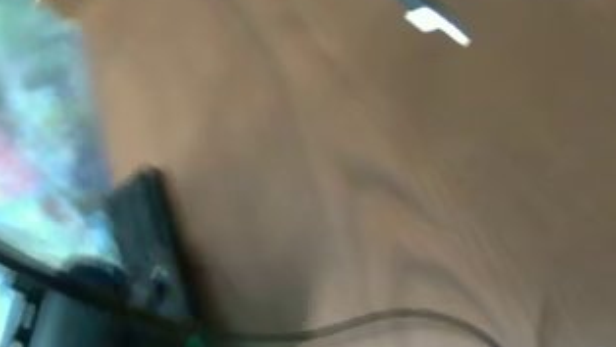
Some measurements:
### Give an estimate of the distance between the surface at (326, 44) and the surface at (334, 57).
0.019 metres

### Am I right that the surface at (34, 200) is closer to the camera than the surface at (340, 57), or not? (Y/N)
N

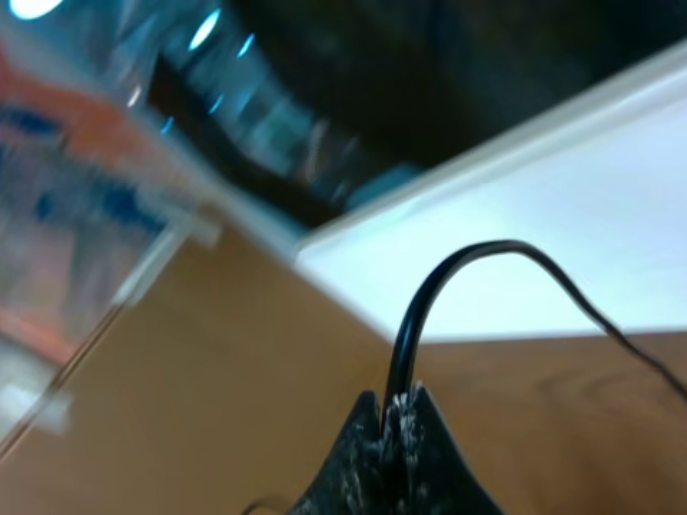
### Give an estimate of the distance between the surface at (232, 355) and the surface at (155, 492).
0.292 metres

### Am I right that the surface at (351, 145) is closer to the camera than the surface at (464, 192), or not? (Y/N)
N

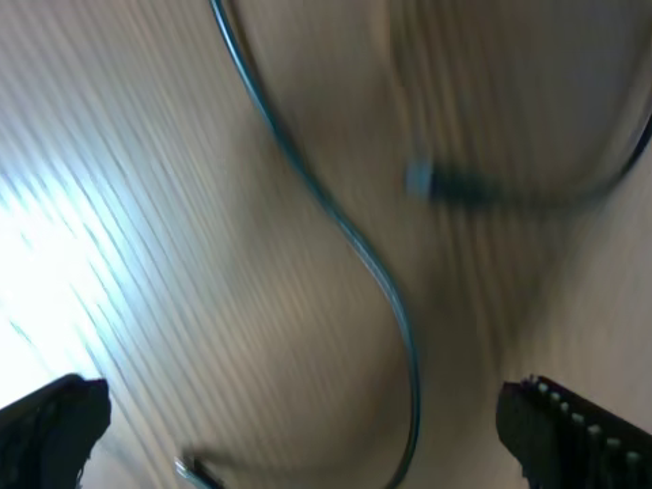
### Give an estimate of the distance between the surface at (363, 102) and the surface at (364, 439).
0.176 metres

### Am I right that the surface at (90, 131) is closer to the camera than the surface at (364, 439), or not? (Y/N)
Y

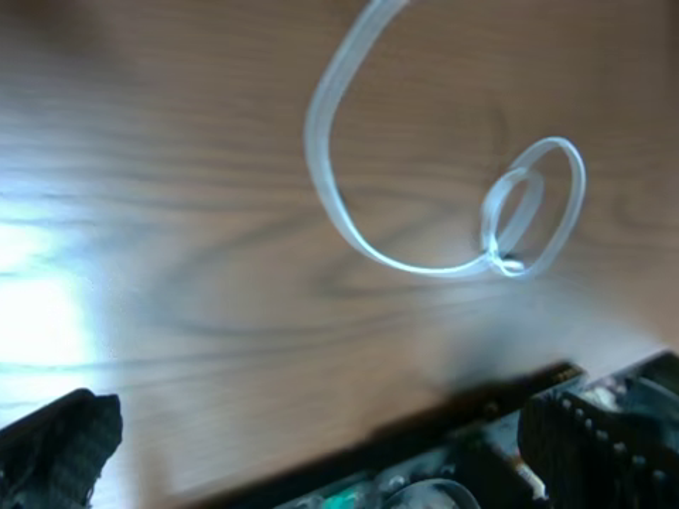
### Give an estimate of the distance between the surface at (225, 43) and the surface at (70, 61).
0.058 metres

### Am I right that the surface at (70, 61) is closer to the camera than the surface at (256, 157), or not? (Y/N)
Y

